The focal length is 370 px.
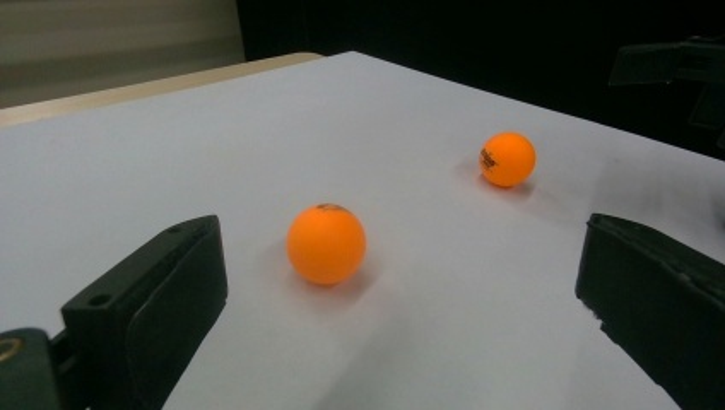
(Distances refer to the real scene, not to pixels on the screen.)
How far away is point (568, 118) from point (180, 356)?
45.7 centimetres

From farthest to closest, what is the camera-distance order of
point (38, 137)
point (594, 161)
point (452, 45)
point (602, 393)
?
point (452, 45), point (594, 161), point (38, 137), point (602, 393)

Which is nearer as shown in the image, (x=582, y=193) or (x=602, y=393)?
(x=602, y=393)

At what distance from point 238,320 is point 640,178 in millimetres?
341

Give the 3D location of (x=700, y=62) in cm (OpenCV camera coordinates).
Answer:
(20.7, -8.8, 22.7)

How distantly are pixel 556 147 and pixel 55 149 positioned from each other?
16.65 inches

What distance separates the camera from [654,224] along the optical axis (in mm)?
265

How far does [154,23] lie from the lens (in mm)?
1332

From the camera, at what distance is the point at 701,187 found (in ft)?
1.041

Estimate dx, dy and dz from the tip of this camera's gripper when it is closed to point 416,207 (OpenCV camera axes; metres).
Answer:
(0.027, -0.006, 0.143)

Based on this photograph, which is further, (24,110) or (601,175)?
(24,110)

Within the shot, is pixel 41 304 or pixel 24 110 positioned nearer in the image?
pixel 41 304

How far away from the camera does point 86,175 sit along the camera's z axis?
252 mm

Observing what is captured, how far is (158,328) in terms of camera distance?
0.201 feet

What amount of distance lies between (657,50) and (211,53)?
5.333 ft

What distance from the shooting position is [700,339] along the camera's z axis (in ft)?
0.189

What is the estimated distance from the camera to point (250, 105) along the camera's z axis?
37.3 centimetres

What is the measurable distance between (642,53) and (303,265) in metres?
0.247

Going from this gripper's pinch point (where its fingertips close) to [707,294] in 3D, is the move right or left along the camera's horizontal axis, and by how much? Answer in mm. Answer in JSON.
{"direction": "right", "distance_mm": 43}

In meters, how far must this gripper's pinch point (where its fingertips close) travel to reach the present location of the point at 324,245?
0.065

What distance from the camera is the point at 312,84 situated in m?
0.435

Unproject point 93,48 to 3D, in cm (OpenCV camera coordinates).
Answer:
(-90.1, -52.3, 122.8)

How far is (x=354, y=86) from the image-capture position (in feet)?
1.457

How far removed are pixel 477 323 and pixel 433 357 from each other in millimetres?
32

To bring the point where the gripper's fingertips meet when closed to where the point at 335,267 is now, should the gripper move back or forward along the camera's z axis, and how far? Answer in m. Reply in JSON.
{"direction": "forward", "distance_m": 0.061}

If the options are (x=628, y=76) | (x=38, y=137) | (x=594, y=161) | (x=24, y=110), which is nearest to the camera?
(x=628, y=76)

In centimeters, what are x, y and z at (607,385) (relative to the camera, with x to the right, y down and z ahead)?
(10.8, 7.9, 16.2)
